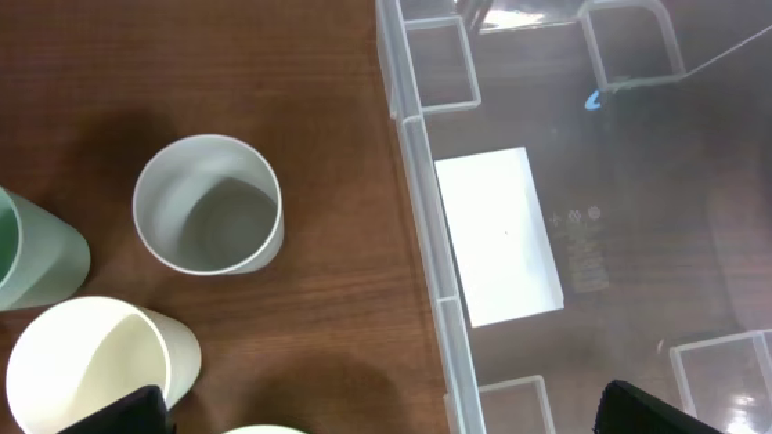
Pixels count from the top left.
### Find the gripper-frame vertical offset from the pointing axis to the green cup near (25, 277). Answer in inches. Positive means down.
1.8

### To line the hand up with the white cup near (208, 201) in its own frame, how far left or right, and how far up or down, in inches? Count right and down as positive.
-4.8, 1.3

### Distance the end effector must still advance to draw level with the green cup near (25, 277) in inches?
5.3

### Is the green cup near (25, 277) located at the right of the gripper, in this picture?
No

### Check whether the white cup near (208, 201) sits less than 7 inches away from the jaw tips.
No

